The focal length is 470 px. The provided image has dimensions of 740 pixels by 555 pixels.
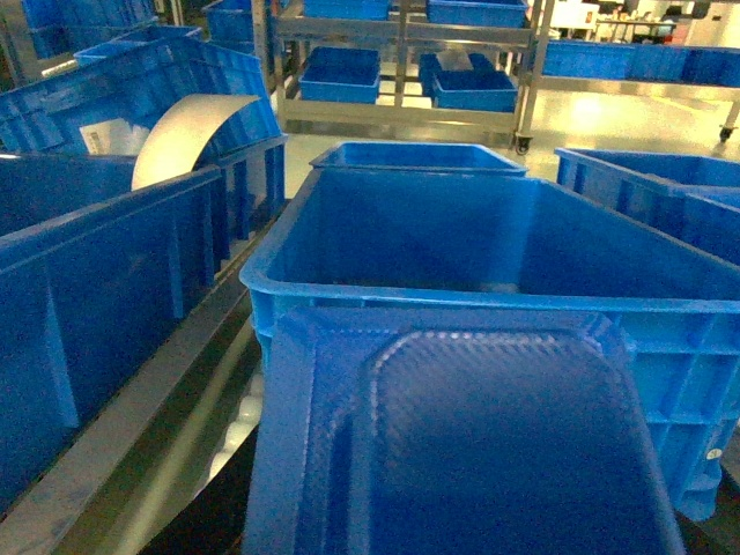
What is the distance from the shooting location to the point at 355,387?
7.0 cm

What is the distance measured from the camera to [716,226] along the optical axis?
538 mm

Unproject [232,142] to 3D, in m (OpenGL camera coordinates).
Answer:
(-0.222, 0.222, -0.702)

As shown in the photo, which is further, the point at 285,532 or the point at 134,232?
the point at 134,232

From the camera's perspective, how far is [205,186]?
566 mm

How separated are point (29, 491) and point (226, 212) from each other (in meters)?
0.42

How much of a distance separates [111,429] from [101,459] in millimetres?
31

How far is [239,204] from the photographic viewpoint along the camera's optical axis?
757mm

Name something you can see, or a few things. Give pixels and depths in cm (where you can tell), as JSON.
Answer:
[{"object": "open blue crate", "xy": [486, 298]}, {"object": "curled white sheet", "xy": [184, 133], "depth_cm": 55.8}]

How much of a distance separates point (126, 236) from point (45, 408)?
0.15 meters

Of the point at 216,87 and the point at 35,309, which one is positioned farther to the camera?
the point at 216,87

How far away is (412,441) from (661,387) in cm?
26.3

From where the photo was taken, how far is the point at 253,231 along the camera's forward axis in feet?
2.77

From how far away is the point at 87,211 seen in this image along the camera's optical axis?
343 mm

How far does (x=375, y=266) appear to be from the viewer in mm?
667

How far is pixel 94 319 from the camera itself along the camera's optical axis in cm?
36.6

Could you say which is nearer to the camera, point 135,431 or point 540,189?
point 135,431

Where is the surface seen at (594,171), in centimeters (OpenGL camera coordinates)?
(39.3, 21.7, -85.4)
